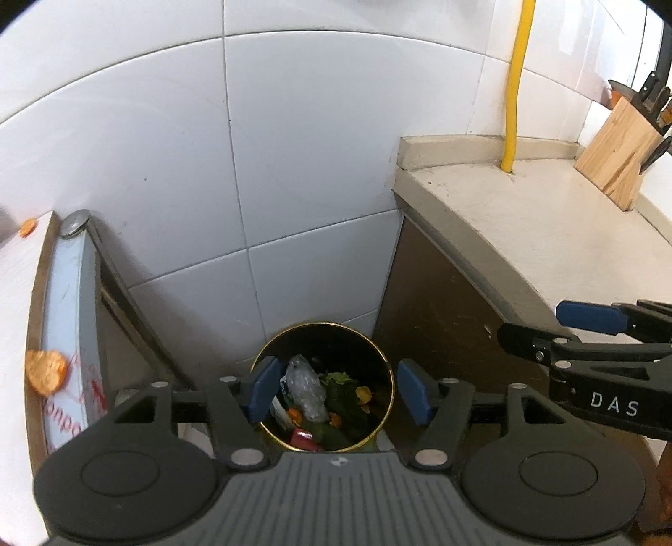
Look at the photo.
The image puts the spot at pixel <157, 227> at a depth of 29 cm.
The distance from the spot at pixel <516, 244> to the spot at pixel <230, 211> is 31 cm.
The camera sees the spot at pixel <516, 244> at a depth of 29 cm.
